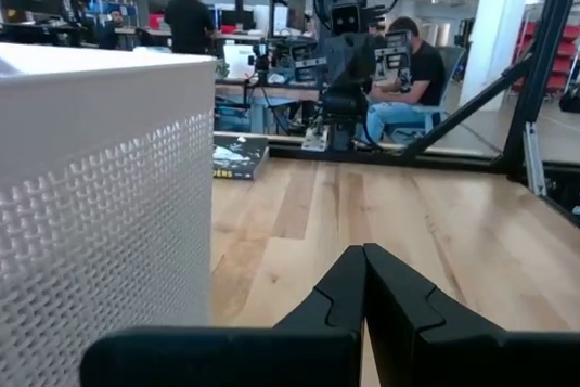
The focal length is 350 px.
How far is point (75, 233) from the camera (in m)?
0.102
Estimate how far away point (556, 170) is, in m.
0.739
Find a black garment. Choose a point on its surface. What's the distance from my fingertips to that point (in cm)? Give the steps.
Where the fingertips would meet: pixel (359, 260), depth ≈ 11.0 cm
Black garment: pixel (426, 59), depth ≈ 266.8 cm
Ahead = object depth - fingertip depth = 266.8 - 11.0 = 255.8 cm
Right of the fingertips ≈ 75.2 cm
Down from the fingertips ≈ -108.7 cm
Straight-line distance = √(ahead² + right² + down²) = √(255.8² + 75.2² + (-108.7)²) = 287.9 cm
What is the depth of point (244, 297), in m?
0.350
